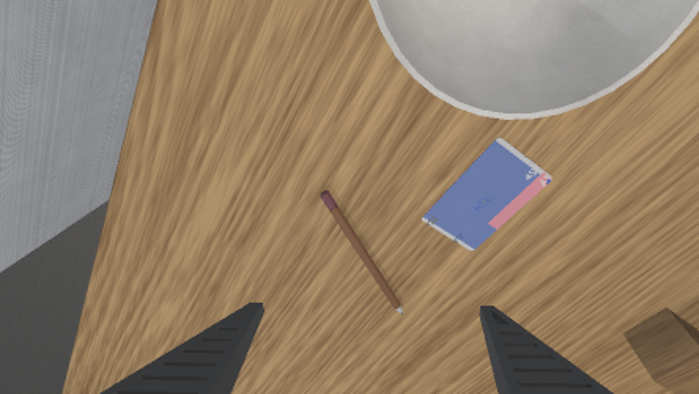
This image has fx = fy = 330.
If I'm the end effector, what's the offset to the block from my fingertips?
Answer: right: 23.9 cm, down: 15.6 cm and forward: 10.2 cm
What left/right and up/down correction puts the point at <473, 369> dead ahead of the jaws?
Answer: right: 8.9 cm and down: 24.2 cm
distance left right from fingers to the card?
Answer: right: 7.5 cm
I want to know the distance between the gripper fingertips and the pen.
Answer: approximately 15.3 cm
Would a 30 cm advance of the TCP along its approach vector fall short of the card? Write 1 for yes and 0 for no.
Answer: 0
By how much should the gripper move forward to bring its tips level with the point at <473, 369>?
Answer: approximately 14.7 cm
